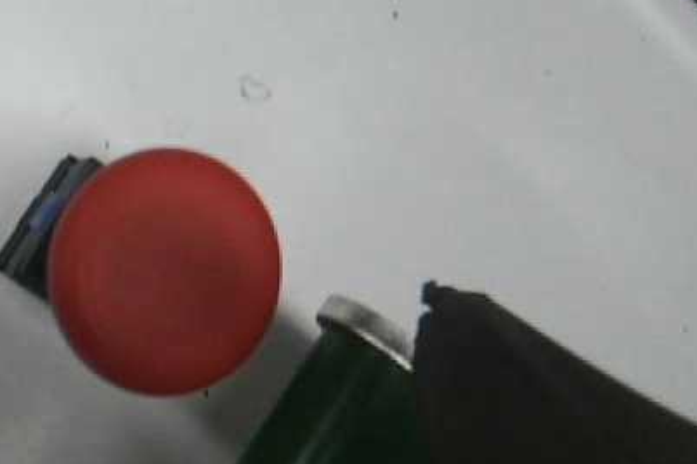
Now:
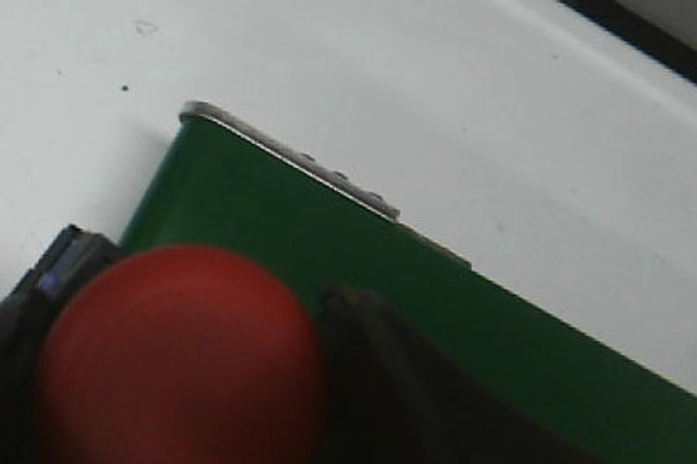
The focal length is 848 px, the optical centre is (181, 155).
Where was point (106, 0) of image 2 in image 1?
[201, 36]
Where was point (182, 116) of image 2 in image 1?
[326, 321]
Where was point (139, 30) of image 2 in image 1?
[244, 92]
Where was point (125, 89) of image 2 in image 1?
hidden
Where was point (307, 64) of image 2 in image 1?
[484, 187]
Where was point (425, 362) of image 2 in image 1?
on the gripper
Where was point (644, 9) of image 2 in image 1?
out of view
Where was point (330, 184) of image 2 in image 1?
out of view
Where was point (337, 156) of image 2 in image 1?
hidden
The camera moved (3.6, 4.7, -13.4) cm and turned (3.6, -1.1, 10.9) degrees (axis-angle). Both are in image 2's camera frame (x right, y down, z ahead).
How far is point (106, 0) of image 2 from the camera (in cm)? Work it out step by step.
Same point in image 1: (201, 36)
Lens distortion: small
With the camera's turn undone = (201, 36) rotated by (-3.6, 1.1, -10.9) degrees = (199, 86)
Shift in x = 199 − 106 = 93 px
Pixels from centre = 199 − 181 = 18 px
Depth = (focal length × move right − pixels from centre × move ahead) / shift = (848 × 3.6 − 18 × (-13.4)) / 93 = (3052.8 − (-241.2)) / 93 = 3294 / 93 = 35.4 cm
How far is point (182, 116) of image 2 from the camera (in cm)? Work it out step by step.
Same point in image 1: (326, 321)
Lens distortion: small
With the camera's turn undone = (326, 321) rotated by (-3.6, 1.1, -10.9) degrees = (379, 345)
Shift in y = 345 − 116 = 229 px
Pixels from centre = 345 − 155 = 190 px
Depth = (focal length × move down − pixels from centre × move ahead) / shift = (848 × 4.7 − 190 × (-13.4)) / 229 = (3985.6 − (-2546)) / 229 = 6531.6 / 229 = 28.5 cm
